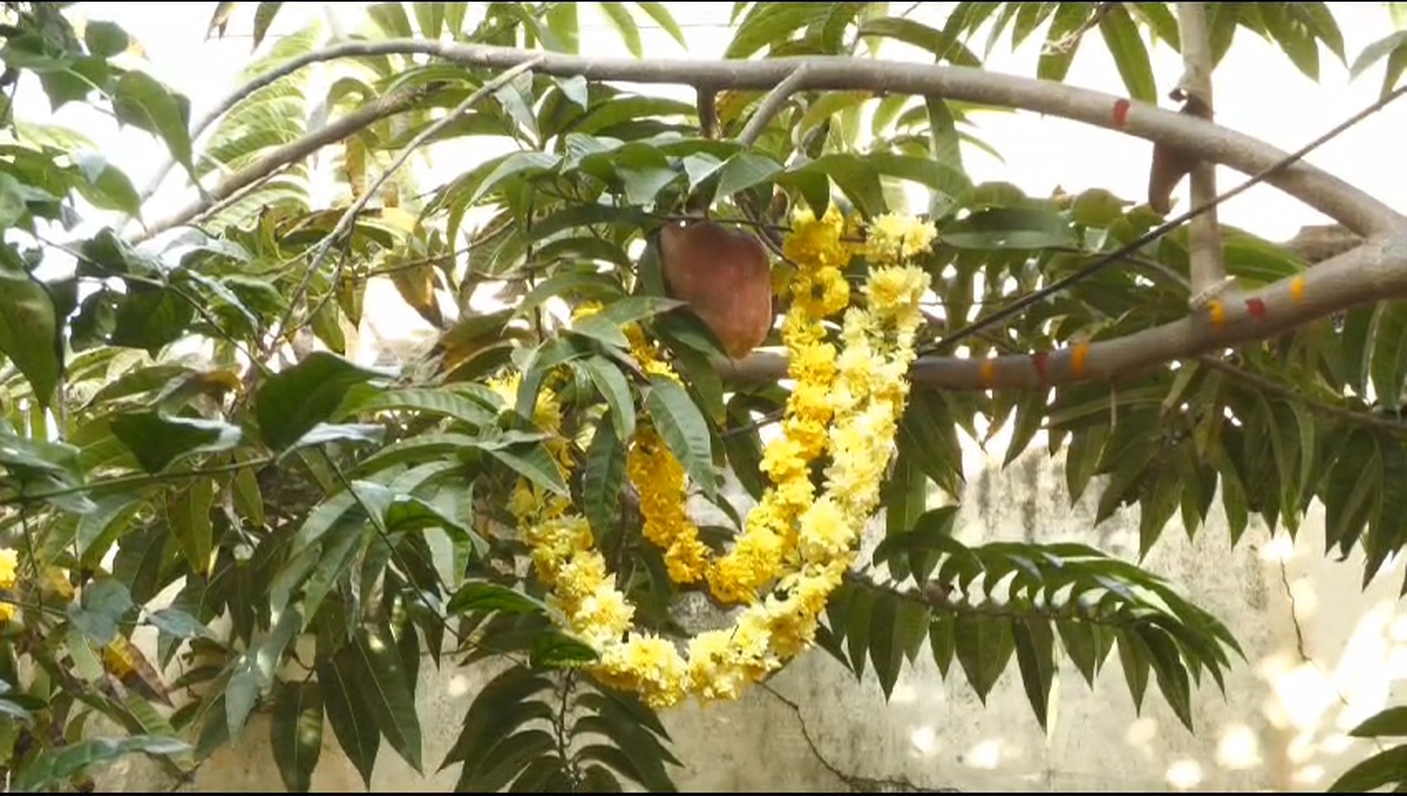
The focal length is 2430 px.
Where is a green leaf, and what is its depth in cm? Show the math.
Position in the image: (417, 403)
Opposite edges: (347, 398), (493, 415)
Size in the image = sqrt((493 - 347)^2 + (415 - 398)^2) = 147 px
Real size ≈ 9.2 cm
Depth = focal length * real size / size in the image = 2430 * 9.2 / 147 = 152.1 cm
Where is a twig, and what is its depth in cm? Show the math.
Position in the image: (385, 176)
Opposite edges: (272, 345), (538, 57)
Size in the image = sqrt((538 - 272)^2 + (345 - 57)^2) = 392 px
Real size ≈ 26.6 cm
Depth = focal length * real size / size in the image = 2430 * 26.6 / 392 = 164.9 cm
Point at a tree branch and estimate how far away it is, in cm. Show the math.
Position in the image: (287, 156)
Opposite edges: (131, 239), (430, 87)
Size in the image = sqrt((430 - 131)^2 + (239 - 87)^2) = 335 px
Real size ≈ 23.9 cm
Depth = focal length * real size / size in the image = 2430 * 23.9 / 335 = 173.4 cm
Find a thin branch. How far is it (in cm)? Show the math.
Position in the image: (921, 82)
Opposite edges: (241, 90), (1394, 214)
Size in the image = sqrt((1394 - 241)^2 + (214 - 90)^2) = 1160 px
Real size ≈ 78.0 cm
Depth = focal length * real size / size in the image = 2430 * 78.0 / 1160 = 163.4 cm
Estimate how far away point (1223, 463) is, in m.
1.864
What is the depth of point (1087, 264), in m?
1.723
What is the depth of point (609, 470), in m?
1.560
